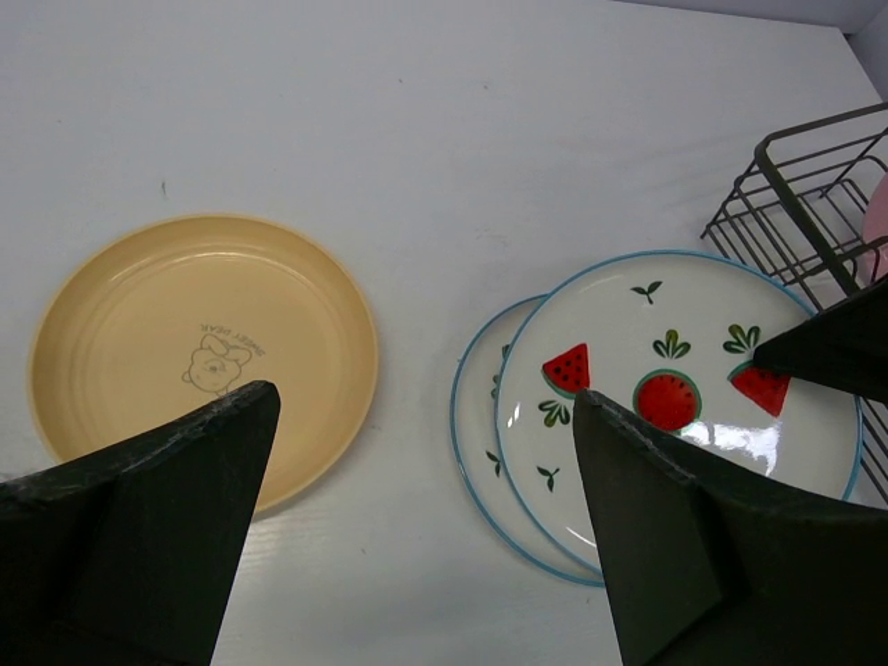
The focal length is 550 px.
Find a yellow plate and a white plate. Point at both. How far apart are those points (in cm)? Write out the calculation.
Yellow plate: pixel (199, 305), depth ≈ 35.5 cm
White plate: pixel (668, 325), depth ≈ 33.5 cm
Gap in the image plane ≈ 29.8 cm
Depth gap = 35.5 - 33.5 = 2.0 cm
Distance = √(gap in the image plane² + depth gap²) = √(29.8² + 2.0²) = 29.9 cm
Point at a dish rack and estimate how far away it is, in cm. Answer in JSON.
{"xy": [824, 197], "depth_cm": 55.1}
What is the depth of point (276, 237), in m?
0.372
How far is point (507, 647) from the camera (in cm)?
32.2
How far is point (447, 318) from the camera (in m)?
0.400
